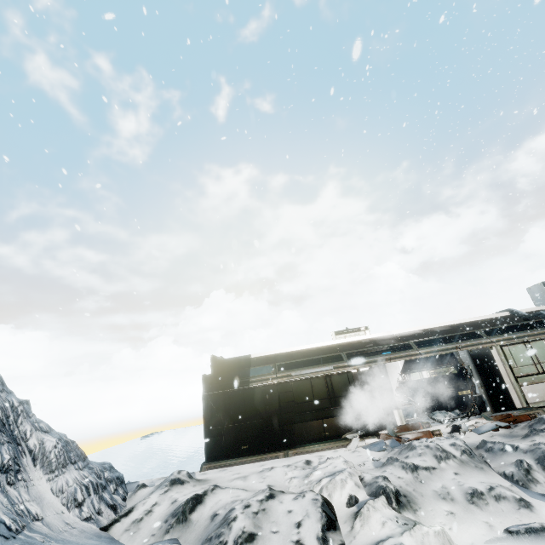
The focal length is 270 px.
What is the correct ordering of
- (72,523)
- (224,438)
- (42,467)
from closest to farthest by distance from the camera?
(72,523), (42,467), (224,438)

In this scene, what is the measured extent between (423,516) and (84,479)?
9426 mm

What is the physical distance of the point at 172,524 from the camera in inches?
284

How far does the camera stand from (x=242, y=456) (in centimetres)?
1170

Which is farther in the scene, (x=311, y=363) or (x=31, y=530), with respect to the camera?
(x=311, y=363)

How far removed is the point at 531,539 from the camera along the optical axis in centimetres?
557

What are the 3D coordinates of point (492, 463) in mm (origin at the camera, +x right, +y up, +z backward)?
(6601, -5733, -8172)

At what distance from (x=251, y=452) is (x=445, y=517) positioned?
7752 millimetres

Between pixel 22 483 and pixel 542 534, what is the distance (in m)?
12.3

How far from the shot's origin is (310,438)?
12.0m

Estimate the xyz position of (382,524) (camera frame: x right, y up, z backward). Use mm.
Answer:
(2444, -5577, -6039)

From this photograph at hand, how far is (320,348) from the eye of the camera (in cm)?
1600

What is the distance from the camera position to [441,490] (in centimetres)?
706

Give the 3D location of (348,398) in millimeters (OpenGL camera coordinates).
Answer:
(3496, -5762, -12500)

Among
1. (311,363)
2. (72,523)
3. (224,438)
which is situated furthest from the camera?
(311,363)

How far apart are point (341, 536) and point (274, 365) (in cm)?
829

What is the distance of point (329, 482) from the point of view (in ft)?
24.7

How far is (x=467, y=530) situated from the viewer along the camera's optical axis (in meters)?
6.04

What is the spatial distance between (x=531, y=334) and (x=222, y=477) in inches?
619

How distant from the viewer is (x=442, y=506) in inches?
263

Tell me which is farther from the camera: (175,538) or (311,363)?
(311,363)

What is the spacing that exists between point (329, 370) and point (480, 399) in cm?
663

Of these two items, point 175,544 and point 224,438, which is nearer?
point 175,544
